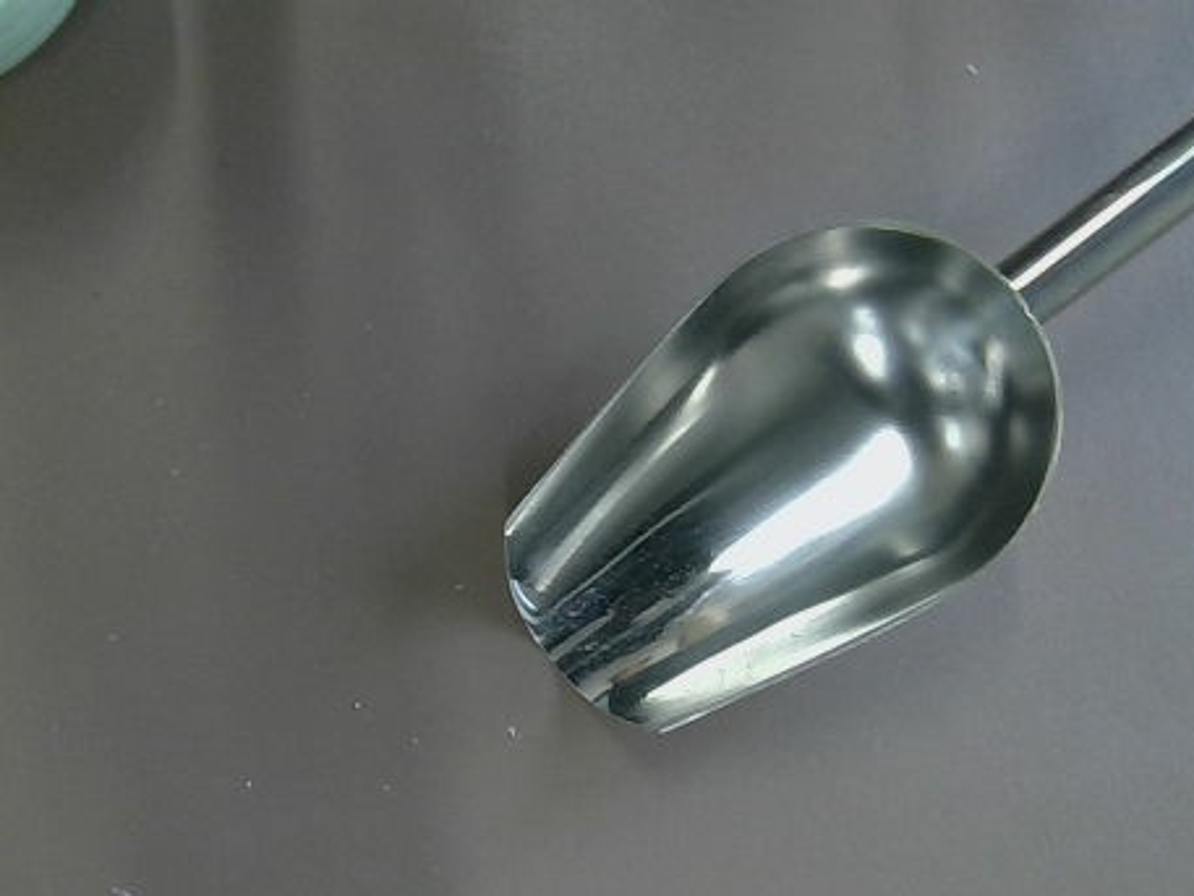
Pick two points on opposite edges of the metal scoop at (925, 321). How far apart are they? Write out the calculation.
True span ≈ 7.7 cm
Opposite edges: (838, 228), (1053, 459)
Apparent span = √((1053 - 838)² + (459 - 228)²) = 316 px
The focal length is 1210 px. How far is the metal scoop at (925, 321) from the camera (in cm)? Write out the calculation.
Depth = focal length × true span / apparent span = 1210 × 7.7 / 316 = 29.5 cm
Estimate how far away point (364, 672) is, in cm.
33.5
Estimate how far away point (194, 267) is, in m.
0.339
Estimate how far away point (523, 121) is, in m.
0.337
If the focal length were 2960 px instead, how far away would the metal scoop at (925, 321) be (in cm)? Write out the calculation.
Depth = focal length × true span / apparent span = 2960 × 7.7 / 316 = 72.1 cm
